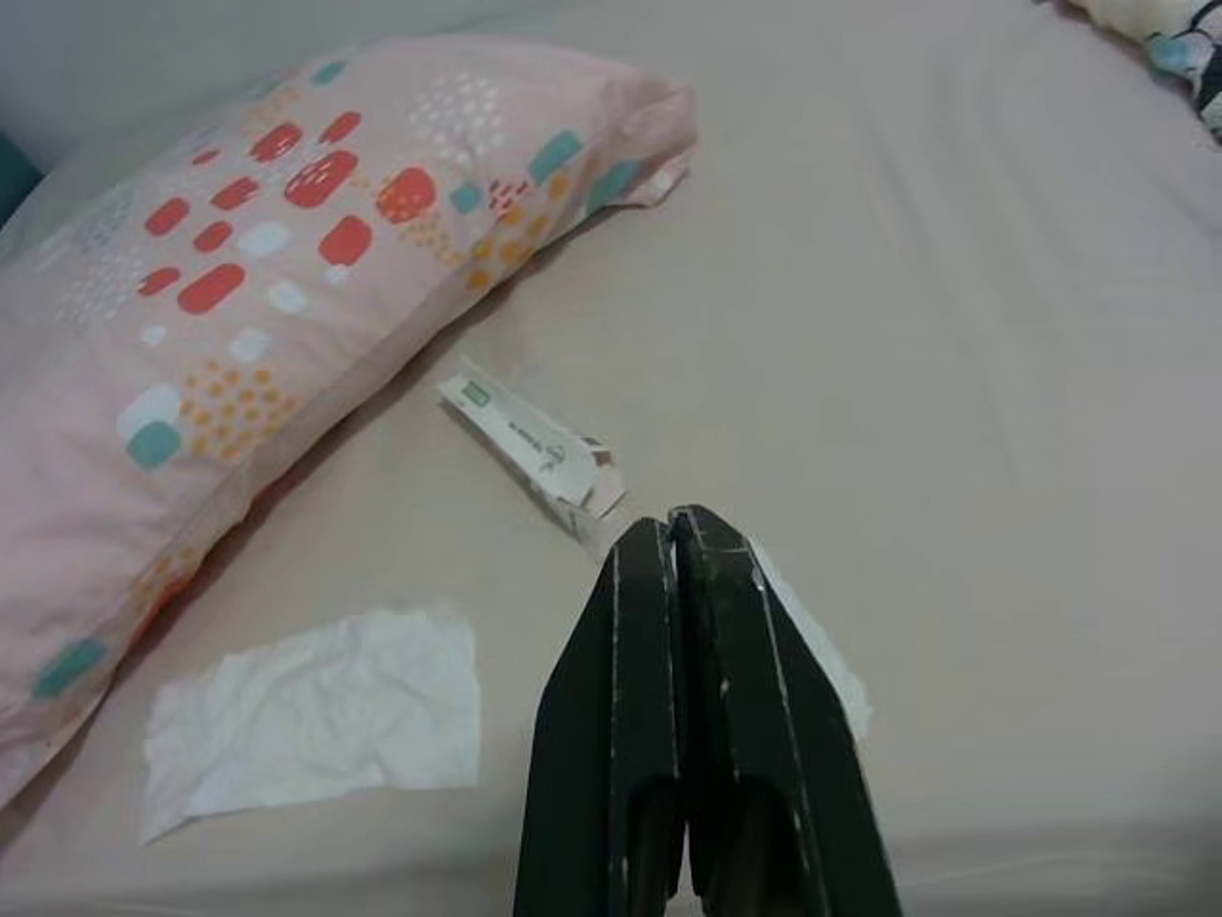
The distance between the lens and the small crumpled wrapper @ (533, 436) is 17 in.
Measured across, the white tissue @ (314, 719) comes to 4 in.
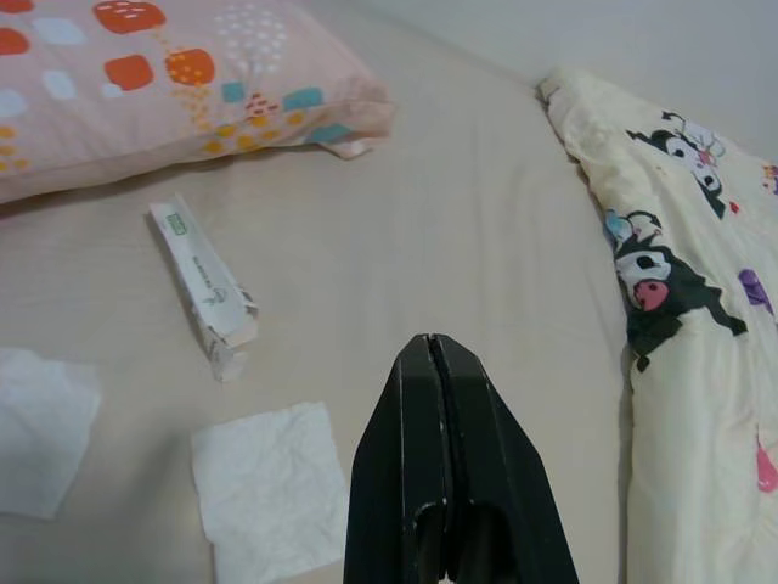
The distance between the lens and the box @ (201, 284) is 14 in.
